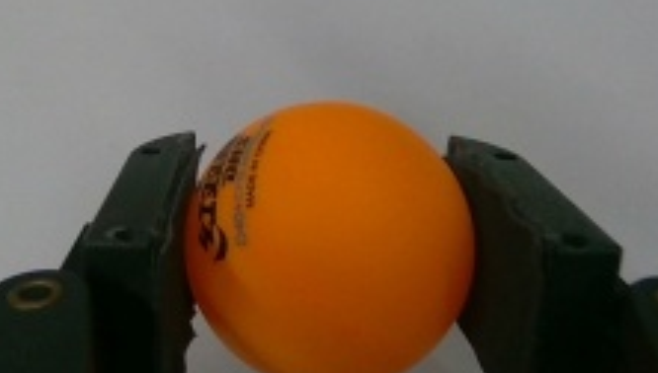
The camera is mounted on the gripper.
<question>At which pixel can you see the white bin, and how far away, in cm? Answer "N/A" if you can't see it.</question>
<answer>N/A</answer>
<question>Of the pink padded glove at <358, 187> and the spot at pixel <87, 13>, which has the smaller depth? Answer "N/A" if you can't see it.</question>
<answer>N/A</answer>
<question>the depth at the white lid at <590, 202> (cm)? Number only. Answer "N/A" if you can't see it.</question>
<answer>N/A</answer>
<question>Checking: how far is the spot at pixel <487, 312> from my camera right now (cm)? Number only.</question>
<answer>8.1</answer>
